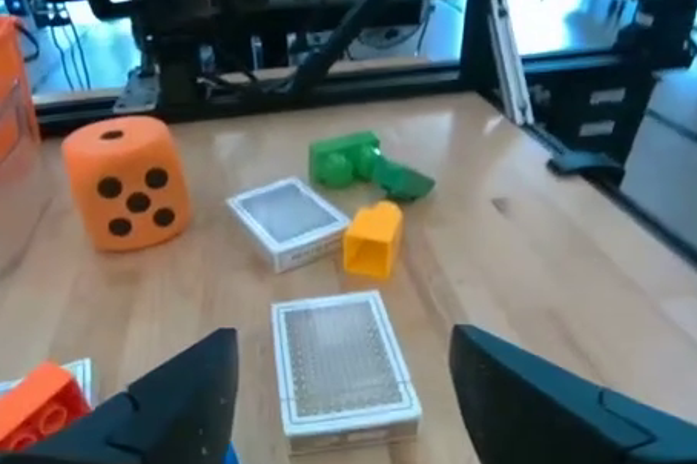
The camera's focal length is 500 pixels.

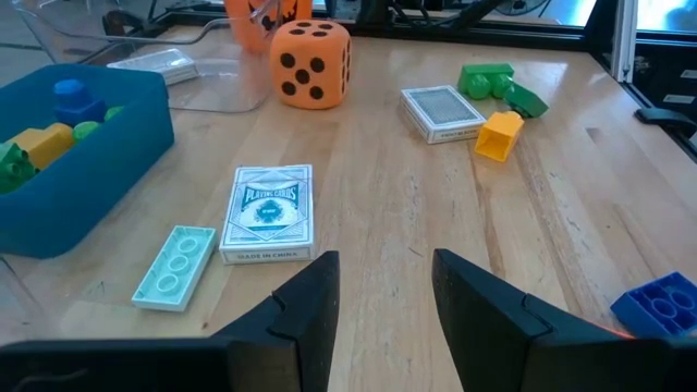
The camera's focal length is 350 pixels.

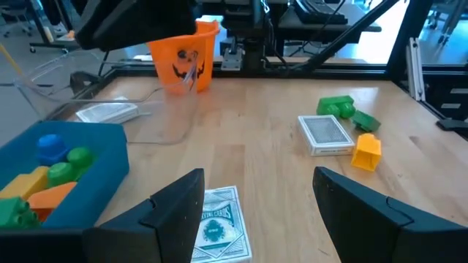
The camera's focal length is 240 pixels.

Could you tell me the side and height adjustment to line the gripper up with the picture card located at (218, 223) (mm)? Go 29mm left and 117mm down.
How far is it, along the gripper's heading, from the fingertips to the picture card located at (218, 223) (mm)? Looks like 103mm.
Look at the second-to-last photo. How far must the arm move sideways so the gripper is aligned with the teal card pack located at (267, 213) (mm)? Probably 74mm left.
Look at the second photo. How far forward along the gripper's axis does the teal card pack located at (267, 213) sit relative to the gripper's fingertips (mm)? Close to 152mm.
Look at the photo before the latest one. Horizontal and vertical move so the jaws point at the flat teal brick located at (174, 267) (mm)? Jog 131mm left and 70mm down.
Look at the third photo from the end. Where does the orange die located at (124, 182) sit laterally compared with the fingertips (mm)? Roughly 132mm left for the orange die located at (124, 182).
